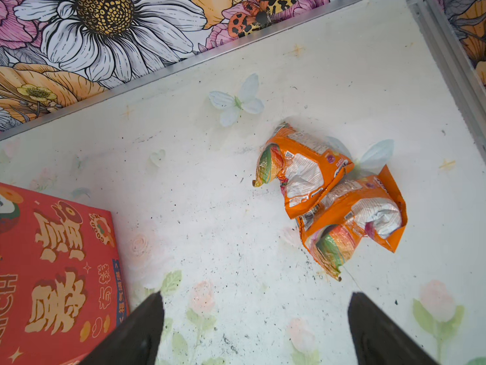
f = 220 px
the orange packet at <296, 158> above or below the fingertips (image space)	above
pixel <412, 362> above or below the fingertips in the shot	below
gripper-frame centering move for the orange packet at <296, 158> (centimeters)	right 6; down 3
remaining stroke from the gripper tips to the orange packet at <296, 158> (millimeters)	227
